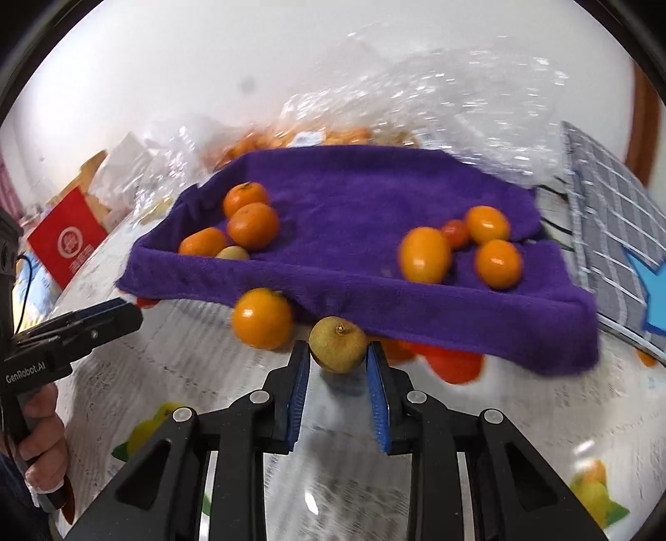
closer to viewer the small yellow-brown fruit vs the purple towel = the small yellow-brown fruit
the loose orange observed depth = 5.0in
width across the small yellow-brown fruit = 1.1in
